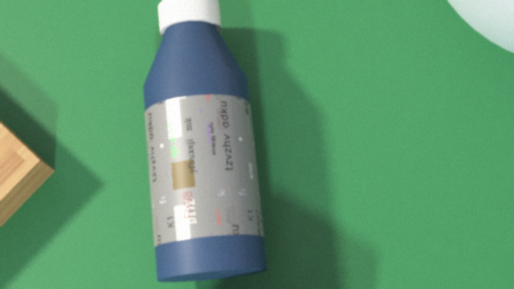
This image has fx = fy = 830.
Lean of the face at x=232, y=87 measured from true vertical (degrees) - 44 degrees
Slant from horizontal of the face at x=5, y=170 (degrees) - 0 degrees
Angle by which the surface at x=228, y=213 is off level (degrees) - 26 degrees
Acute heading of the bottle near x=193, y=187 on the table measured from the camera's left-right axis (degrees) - 84 degrees
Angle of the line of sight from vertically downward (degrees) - 13 degrees
